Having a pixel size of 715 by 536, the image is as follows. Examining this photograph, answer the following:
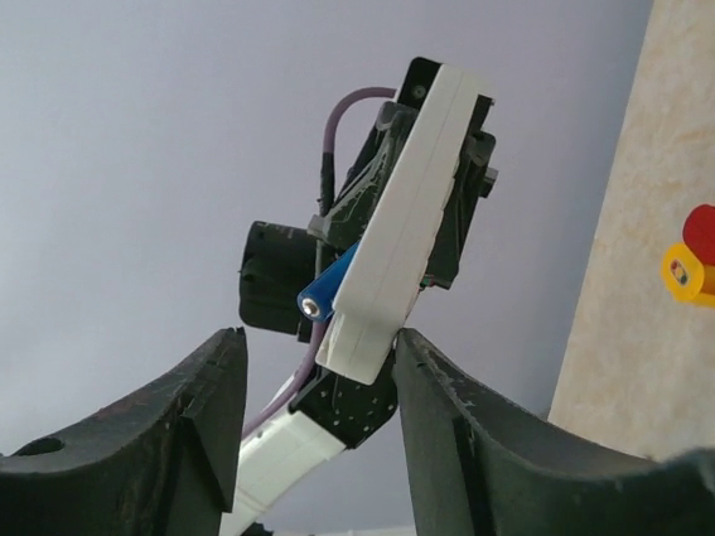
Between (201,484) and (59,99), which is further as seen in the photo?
(59,99)

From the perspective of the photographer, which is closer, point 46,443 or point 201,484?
point 46,443

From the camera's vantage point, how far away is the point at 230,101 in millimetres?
730

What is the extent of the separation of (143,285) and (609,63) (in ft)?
2.33

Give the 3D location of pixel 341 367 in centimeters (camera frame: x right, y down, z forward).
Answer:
(-0.5, 2.8, 15.6)

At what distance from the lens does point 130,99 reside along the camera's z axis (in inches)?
28.41

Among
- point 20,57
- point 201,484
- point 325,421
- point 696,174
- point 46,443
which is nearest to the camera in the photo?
point 46,443

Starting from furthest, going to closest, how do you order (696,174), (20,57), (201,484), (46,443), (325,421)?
1. (20,57)
2. (696,174)
3. (325,421)
4. (201,484)
5. (46,443)

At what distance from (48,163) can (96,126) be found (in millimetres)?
83

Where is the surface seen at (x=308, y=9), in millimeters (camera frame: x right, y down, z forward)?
(-67, -347, 725)

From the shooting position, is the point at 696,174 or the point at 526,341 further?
the point at 526,341

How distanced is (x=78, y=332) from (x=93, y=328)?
2.2cm

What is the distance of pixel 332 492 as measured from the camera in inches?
30.70

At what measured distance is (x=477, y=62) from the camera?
74.3cm

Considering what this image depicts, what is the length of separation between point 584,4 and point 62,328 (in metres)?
0.84

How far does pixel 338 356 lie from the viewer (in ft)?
0.51

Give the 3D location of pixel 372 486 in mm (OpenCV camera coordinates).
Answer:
(21, 312, 782)

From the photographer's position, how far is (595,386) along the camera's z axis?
631 mm

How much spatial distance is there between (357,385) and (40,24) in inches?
26.77

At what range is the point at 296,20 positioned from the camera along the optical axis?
2.380 feet

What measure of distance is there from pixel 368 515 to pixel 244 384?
0.72 metres

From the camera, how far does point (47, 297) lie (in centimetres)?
73.8

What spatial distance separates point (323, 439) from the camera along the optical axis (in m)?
0.40
